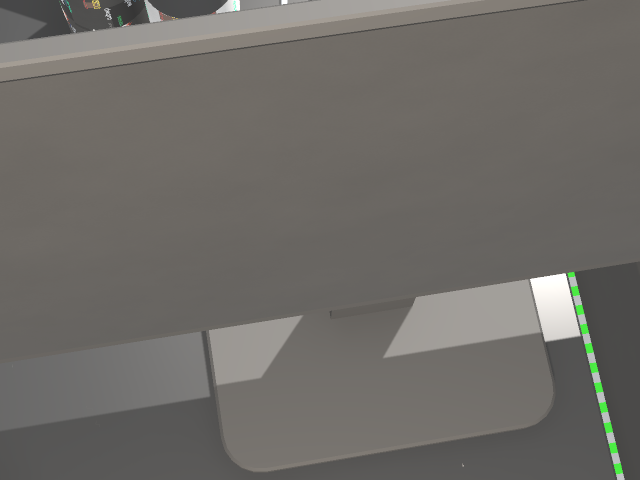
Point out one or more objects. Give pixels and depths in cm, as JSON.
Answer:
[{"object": "monitor", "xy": [323, 206], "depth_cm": 47.0}]

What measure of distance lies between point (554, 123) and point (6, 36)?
0.493 m

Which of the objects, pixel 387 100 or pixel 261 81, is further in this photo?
pixel 387 100

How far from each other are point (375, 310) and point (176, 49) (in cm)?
41.2

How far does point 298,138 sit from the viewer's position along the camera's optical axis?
39.5cm

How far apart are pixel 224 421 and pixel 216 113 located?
36.4 centimetres

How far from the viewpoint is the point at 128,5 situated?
0.722 meters

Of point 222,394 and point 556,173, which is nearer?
point 556,173

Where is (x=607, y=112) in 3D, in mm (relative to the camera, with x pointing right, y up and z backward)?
(113, 50, -422)

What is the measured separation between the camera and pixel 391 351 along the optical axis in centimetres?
70.7

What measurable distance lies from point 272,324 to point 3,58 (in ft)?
1.371

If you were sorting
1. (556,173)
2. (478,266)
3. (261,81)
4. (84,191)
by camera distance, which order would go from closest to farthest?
1. (261,81)
2. (84,191)
3. (556,173)
4. (478,266)

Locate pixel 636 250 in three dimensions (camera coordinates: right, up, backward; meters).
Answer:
(0.187, -0.006, -0.636)

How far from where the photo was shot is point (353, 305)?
0.648 m

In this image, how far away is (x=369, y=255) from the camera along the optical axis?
21.75 inches

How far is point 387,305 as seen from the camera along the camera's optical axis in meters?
0.703

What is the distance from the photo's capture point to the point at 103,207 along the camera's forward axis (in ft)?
1.401

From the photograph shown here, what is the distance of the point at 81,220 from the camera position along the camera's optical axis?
436 millimetres
